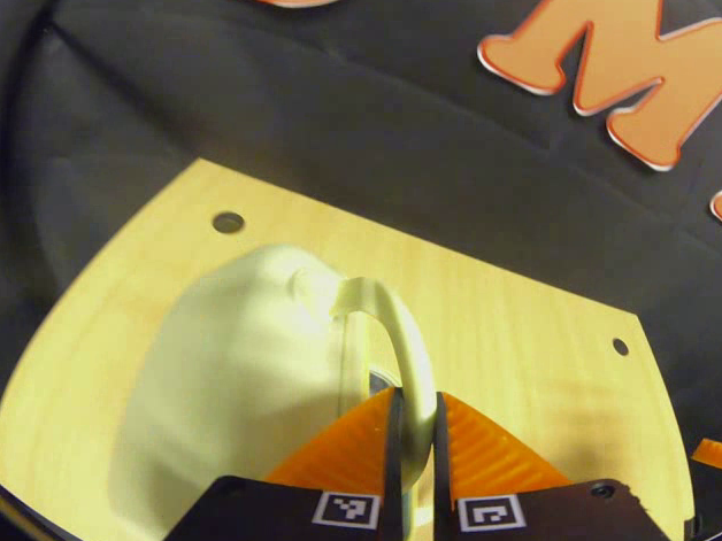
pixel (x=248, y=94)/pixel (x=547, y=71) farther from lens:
Pixel (x=248, y=94).
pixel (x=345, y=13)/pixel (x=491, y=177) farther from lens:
Pixel (x=491, y=177).
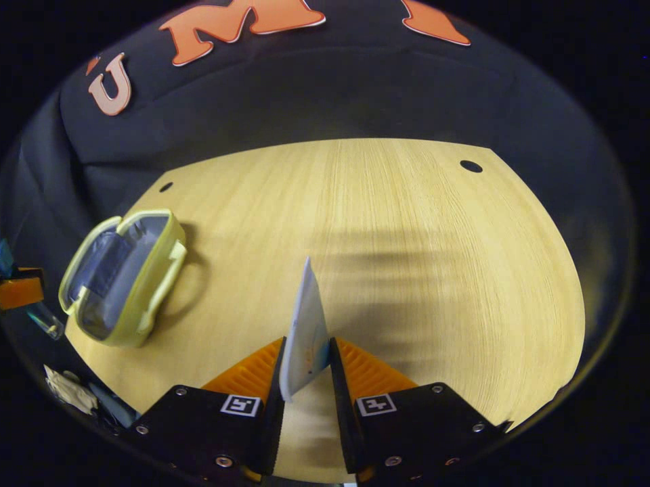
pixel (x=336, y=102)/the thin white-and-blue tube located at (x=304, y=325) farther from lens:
Pixel (x=336, y=102).
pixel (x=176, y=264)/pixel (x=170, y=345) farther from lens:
Pixel (x=176, y=264).
